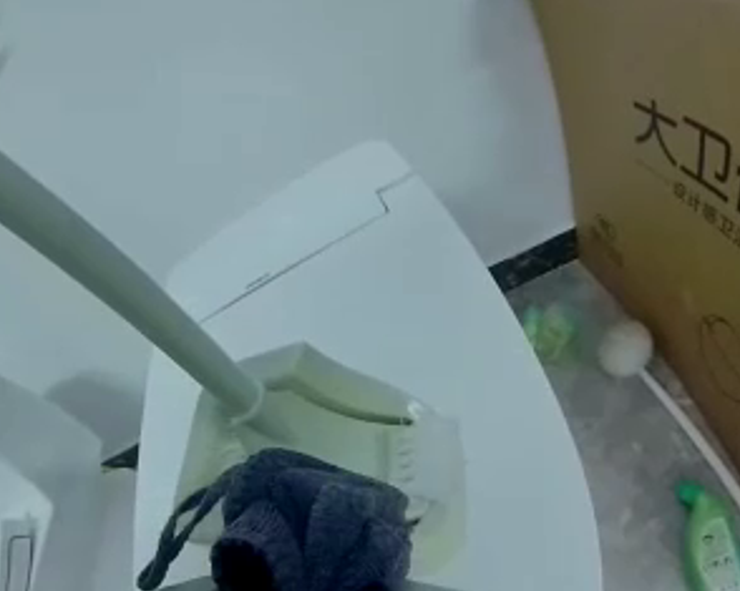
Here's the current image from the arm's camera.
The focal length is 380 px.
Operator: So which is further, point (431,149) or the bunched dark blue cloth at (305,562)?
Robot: Point (431,149), by depth.
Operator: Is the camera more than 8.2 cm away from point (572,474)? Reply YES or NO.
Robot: YES
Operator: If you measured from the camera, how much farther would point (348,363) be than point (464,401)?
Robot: 6.4 cm, approximately.
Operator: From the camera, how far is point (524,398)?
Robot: It's 22.8 cm away.
